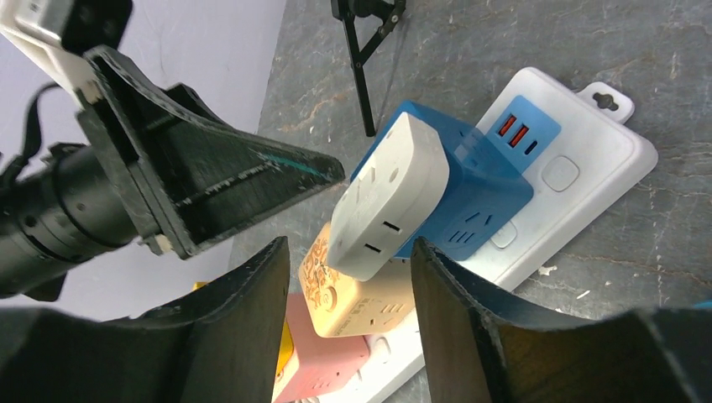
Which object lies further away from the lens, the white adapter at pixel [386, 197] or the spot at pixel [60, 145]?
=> spot at pixel [60, 145]
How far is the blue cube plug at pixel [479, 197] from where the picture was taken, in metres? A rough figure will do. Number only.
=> 0.17
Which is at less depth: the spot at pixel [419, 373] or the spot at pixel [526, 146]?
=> spot at pixel [526, 146]
